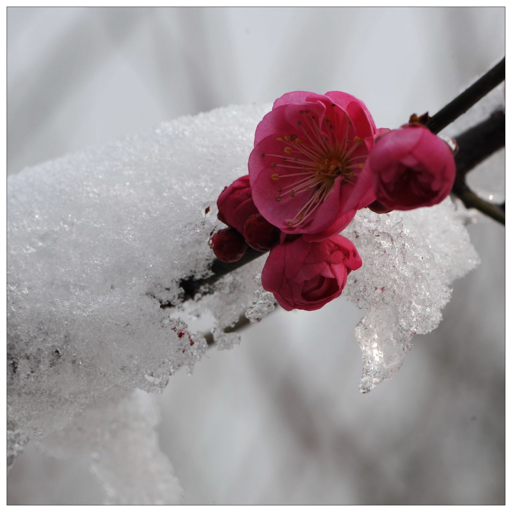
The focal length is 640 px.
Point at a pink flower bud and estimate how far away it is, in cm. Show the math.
Pixel: (309, 271)
Edges: (263, 287), (358, 255)
Size in pixels = sqrt((358 - 263)^2 + (287 - 255)^2) = 100 px
Physical size: about 1.7 cm
Distance from the camera = focal length * physical size / size in pixels = 640 * 1.7 / 100 = 10.9 cm
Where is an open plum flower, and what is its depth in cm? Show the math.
Pixel: (313, 163)
Edges: (297, 233), (328, 92)
Size in pixels = sqrt((328 - 297)^2 + (233 - 92)^2) = 144 px
Physical size: about 2.5 cm
Distance from the camera = focal length * physical size / size in pixels = 640 * 2.5 / 144 = 11.1 cm
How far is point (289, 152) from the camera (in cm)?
11.5
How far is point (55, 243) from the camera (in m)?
0.138
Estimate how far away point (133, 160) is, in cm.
15.1
